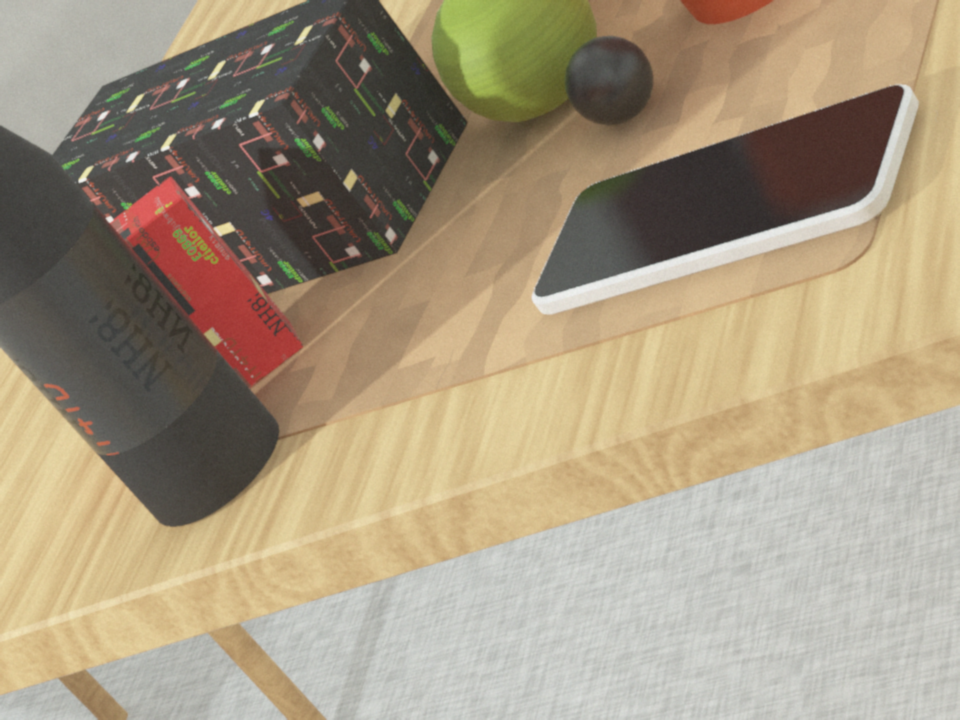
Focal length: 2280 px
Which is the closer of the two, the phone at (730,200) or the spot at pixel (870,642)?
phone at (730,200)
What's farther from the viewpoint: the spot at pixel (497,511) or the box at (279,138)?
box at (279,138)
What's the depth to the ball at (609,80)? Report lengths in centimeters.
88.0
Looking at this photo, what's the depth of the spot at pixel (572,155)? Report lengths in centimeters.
90.8
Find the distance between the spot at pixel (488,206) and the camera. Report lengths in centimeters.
91.8
